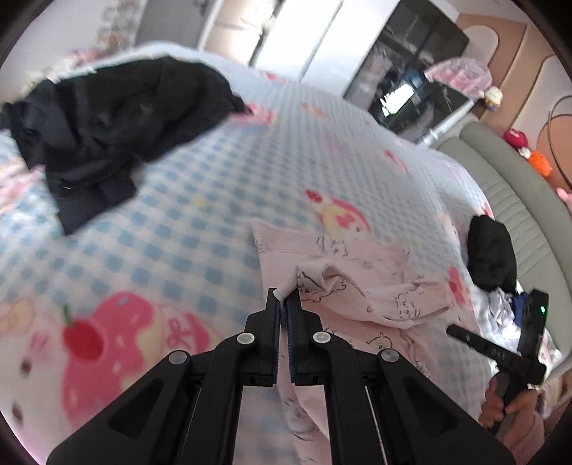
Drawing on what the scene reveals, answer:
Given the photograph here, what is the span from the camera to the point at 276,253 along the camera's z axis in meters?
0.219

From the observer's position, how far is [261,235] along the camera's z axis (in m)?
0.230

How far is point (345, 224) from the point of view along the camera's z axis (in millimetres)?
328

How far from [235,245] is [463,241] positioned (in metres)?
0.705

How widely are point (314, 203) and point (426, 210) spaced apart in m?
0.453

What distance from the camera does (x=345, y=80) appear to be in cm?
142.9

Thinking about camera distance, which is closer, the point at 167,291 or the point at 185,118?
the point at 167,291

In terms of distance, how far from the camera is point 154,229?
0.187 metres

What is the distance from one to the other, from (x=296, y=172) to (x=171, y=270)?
278 millimetres

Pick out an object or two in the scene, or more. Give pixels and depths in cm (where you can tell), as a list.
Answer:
- blue-checked bedspread (186, 215): 21.8 cm
- black jacket (107, 118)
- grey padded headboard (518, 186)

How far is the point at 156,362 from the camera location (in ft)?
0.365

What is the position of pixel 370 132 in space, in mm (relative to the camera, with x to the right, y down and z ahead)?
(391, -451, 819)

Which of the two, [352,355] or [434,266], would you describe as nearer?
[352,355]

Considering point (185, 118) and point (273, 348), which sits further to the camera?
point (185, 118)

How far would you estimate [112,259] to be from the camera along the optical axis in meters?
0.146

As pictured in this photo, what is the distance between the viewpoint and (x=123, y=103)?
23.1cm

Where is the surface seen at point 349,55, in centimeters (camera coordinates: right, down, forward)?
(54.9, -144.9, 125.2)

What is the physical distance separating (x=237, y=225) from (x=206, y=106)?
1.045ft
